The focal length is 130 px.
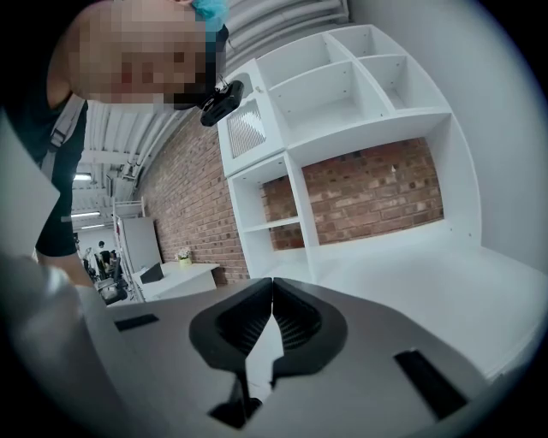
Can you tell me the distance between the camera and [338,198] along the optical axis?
2.098 feet

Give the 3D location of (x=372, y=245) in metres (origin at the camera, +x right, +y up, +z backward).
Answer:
(0.457, -0.137, -0.521)

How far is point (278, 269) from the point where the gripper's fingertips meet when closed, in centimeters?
54.6

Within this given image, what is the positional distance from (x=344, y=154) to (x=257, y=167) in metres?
0.474

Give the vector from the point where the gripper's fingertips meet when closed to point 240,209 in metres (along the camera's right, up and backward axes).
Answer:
(-0.147, 0.084, -0.451)

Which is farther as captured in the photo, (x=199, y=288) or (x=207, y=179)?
(x=207, y=179)

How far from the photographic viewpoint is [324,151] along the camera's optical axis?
494 mm

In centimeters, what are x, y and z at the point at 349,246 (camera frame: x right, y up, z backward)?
(35.9, -14.7, -56.4)

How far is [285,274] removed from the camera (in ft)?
1.803

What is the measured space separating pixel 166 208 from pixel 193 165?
2.771ft

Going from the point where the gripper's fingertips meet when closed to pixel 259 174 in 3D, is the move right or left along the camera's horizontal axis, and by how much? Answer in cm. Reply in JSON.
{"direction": "left", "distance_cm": 6.3}

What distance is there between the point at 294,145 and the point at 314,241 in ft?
1.270

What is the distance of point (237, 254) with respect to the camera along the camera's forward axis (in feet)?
3.182

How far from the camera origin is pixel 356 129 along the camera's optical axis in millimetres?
337

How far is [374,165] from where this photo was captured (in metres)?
0.545

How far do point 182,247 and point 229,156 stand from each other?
1.383 metres

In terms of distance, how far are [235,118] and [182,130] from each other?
1.333 metres

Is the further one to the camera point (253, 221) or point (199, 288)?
point (199, 288)

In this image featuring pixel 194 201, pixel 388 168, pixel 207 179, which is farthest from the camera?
pixel 194 201

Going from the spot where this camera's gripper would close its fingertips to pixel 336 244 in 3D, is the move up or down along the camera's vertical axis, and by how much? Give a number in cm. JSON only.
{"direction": "down", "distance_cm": 8.4}

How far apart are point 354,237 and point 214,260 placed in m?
1.128

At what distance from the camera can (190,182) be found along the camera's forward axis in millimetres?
1163

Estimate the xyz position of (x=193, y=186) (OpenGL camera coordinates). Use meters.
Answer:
(-0.817, 0.301, -1.147)

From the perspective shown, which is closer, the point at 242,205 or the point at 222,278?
the point at 242,205

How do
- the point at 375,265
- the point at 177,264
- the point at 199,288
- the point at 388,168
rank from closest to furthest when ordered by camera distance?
the point at 375,265
the point at 388,168
the point at 199,288
the point at 177,264

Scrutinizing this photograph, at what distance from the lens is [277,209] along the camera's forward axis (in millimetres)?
793

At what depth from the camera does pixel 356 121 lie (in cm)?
49.4
